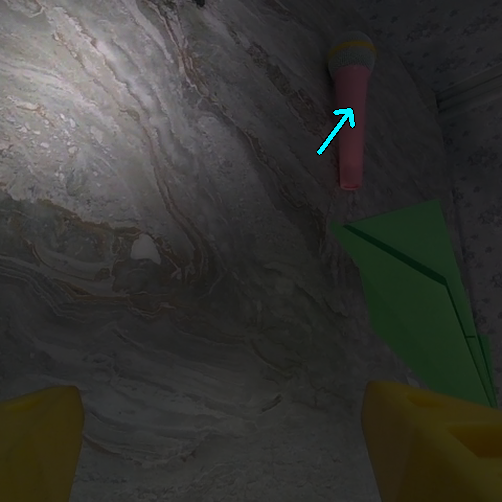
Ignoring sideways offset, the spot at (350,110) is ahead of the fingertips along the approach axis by 39 cm.
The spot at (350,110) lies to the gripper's right.
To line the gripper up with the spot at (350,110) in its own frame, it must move 2 cm up.
